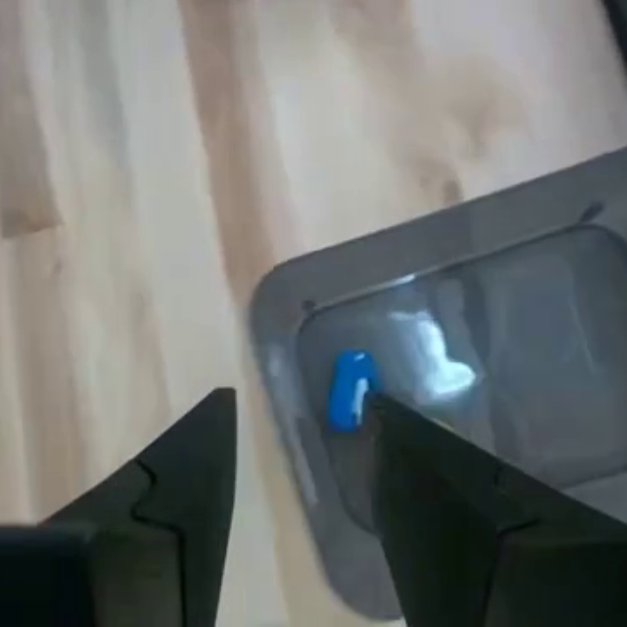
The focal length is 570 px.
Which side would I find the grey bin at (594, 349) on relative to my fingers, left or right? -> right
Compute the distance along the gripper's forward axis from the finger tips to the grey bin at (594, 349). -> about 6.2 inches
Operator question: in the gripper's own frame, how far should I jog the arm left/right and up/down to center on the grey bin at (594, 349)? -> 6.3 inches right / 2.2 inches down
